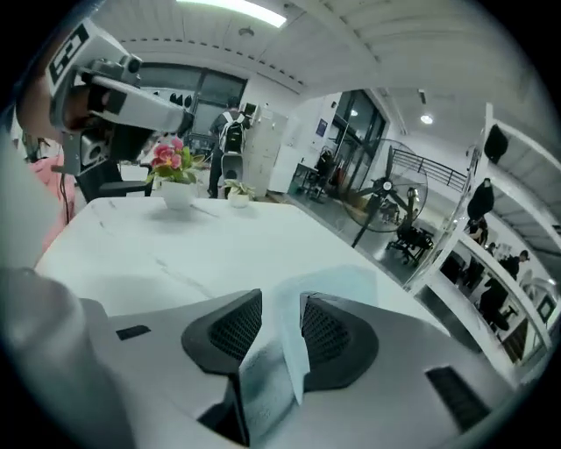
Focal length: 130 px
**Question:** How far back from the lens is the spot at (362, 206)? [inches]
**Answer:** ~42.7 inches

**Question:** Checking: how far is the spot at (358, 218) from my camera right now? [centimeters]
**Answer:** ~111.1 centimeters

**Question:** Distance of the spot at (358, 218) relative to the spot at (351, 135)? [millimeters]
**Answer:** ~4552 millimeters

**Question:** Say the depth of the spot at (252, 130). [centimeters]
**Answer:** ~205.2 centimeters

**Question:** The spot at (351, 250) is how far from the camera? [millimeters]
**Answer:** ~370 millimeters

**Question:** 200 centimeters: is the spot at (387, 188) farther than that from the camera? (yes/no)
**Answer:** No

